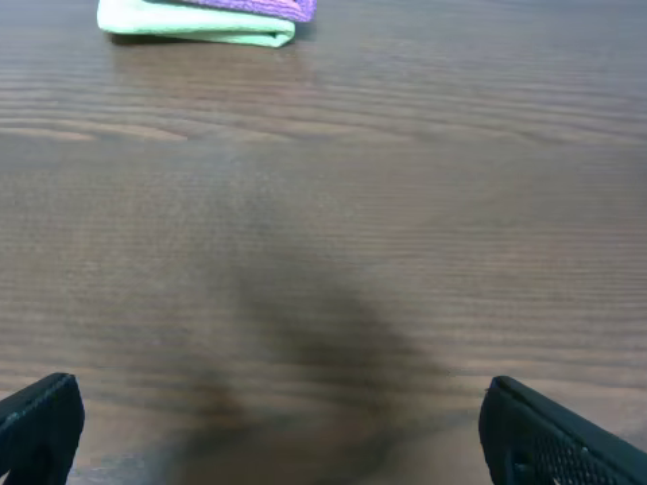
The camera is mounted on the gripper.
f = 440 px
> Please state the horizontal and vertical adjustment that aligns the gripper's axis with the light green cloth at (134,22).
4.5 inches to the left, 3.1 inches up
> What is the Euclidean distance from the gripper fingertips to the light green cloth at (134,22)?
13.6 inches
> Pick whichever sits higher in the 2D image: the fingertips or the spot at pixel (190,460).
the fingertips
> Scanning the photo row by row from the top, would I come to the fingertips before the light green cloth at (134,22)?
no
